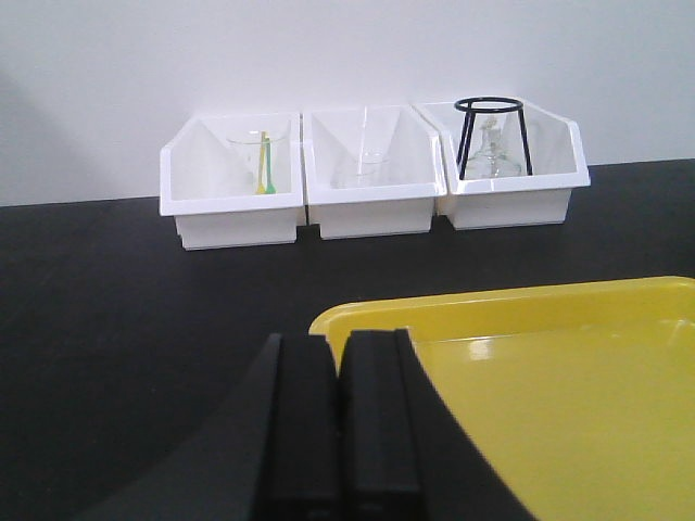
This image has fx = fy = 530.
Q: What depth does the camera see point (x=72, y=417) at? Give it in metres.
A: 0.370 meters
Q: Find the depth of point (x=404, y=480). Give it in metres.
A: 0.071 meters
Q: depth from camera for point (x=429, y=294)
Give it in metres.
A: 0.499 meters
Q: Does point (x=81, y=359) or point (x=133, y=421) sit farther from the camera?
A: Point (x=81, y=359)
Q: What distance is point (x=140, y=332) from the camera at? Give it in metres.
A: 0.464 meters
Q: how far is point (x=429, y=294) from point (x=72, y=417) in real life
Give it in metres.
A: 0.305 meters
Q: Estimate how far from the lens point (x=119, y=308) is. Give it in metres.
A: 0.501 meters
